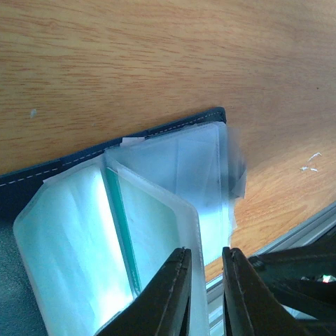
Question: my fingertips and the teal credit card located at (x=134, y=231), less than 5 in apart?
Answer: Yep

